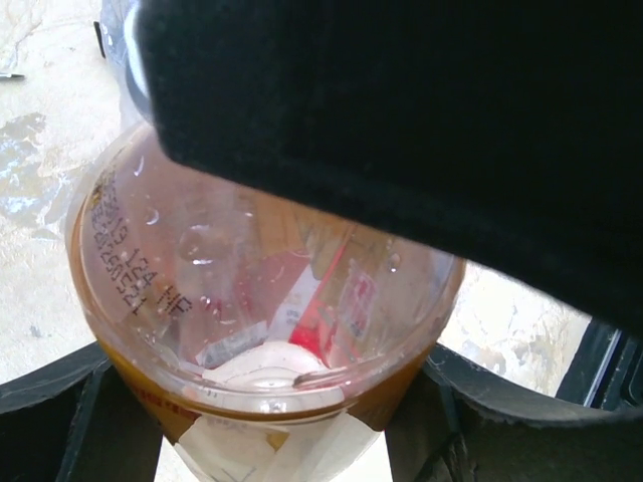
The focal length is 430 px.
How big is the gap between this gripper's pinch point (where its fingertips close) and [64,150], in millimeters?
321

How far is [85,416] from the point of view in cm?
7.5

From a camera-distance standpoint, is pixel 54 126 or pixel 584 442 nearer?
pixel 584 442

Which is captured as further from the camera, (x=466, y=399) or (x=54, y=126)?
(x=54, y=126)

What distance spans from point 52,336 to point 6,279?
0.192 feet

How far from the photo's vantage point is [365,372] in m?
0.059

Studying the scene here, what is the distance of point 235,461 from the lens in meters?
0.065

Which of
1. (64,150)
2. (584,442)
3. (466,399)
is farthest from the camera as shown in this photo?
(64,150)

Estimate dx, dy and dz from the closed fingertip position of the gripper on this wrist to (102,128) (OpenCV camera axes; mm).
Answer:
(-184, -128, 235)

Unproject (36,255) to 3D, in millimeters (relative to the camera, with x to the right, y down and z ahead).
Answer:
(-226, 11, 329)

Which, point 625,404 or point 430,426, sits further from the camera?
point 625,404

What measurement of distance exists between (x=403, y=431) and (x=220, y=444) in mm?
56

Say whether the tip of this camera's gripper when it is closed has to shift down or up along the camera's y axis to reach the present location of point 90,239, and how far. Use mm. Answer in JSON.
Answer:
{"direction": "up", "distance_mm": 25}

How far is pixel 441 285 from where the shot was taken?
0.065 metres

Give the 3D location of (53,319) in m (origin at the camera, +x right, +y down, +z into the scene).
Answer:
(-0.204, 0.060, 0.317)

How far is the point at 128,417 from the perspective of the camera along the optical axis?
0.312ft

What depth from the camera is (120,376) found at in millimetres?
91

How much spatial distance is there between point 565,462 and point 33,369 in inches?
13.91

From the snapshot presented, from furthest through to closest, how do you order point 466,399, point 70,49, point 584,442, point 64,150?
point 70,49 → point 64,150 → point 466,399 → point 584,442

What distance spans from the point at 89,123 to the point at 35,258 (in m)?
0.133

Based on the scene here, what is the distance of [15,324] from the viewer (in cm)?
30.8

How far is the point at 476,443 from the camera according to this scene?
6.2 centimetres

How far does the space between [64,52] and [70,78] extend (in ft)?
0.102

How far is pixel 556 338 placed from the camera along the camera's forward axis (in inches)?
16.95

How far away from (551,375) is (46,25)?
0.588m

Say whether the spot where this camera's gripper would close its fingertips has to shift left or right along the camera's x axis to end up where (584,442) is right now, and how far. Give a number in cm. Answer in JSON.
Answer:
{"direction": "right", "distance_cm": 4.2}

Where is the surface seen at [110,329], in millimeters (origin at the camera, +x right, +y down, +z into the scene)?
(-27, 12, 55)
